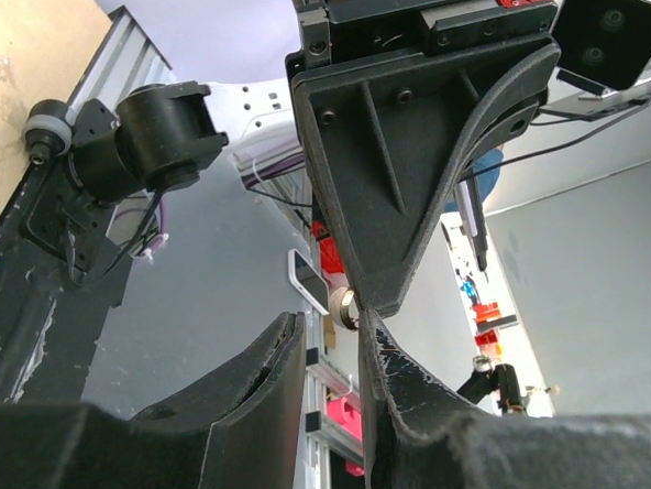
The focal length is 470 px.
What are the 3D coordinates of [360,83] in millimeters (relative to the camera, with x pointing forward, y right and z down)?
(163, 12, -56)

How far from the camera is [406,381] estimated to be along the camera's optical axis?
8.6 cm

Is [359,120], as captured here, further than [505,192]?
No

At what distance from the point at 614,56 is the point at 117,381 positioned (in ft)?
1.46

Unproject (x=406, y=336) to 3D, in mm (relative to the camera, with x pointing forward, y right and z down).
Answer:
(2941, 510, 574)

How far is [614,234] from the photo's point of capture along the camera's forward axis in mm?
2911

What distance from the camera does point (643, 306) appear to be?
259.5 centimetres

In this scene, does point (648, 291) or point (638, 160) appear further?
point (638, 160)

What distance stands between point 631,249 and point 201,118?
312.3 cm

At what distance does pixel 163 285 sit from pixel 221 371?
47.4cm

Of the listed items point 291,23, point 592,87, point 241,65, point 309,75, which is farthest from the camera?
point 241,65

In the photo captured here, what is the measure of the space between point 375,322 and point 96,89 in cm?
53.9

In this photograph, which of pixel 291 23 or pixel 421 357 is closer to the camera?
pixel 291 23

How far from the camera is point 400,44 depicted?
0.18 metres

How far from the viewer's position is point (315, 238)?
108.9 cm

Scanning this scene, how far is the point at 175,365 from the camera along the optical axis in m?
0.52

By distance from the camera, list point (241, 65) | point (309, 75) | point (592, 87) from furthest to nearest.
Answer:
1. point (241, 65)
2. point (592, 87)
3. point (309, 75)

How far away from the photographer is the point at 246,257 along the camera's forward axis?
0.75 m

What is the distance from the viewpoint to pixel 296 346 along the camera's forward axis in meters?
0.12

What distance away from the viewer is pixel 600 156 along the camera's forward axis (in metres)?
3.03

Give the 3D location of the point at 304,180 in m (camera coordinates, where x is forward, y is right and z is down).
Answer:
(1.137, -0.049, -0.154)

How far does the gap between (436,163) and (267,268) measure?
657 mm

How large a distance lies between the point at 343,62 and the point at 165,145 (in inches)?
11.28
